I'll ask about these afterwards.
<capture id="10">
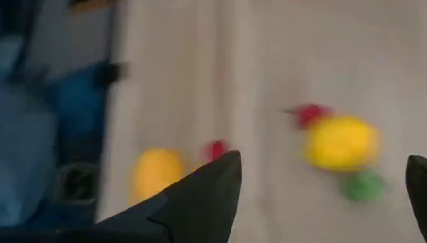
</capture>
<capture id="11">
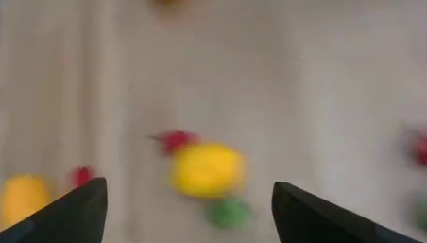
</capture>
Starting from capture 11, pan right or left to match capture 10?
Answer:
left
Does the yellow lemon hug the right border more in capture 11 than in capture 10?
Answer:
no
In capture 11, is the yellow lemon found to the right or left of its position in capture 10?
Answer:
left
